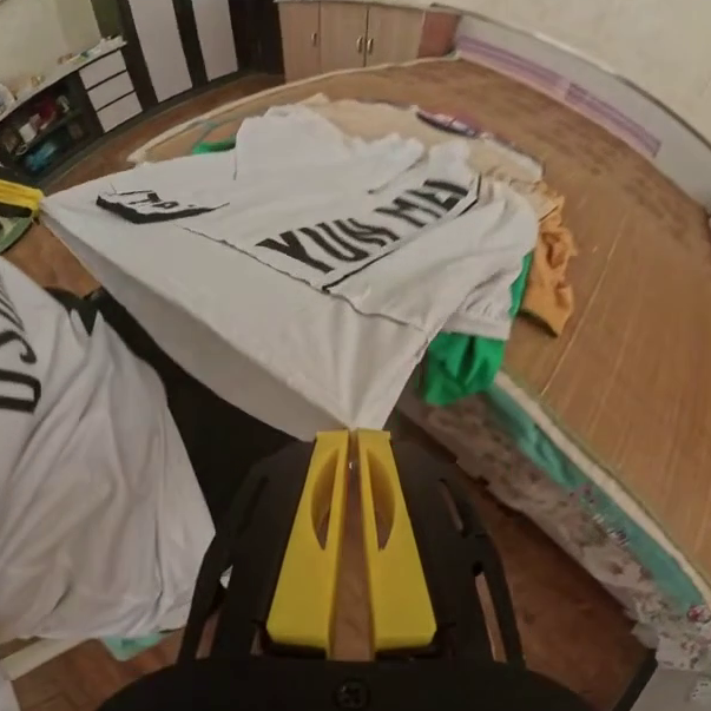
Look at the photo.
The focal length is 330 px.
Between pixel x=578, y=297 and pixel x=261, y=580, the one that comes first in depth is pixel x=261, y=580.
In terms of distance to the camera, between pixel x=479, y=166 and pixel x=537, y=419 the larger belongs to pixel x=479, y=166.
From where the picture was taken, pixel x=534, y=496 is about 53.5 centimetres away.
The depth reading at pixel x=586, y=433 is 45.5 centimetres.
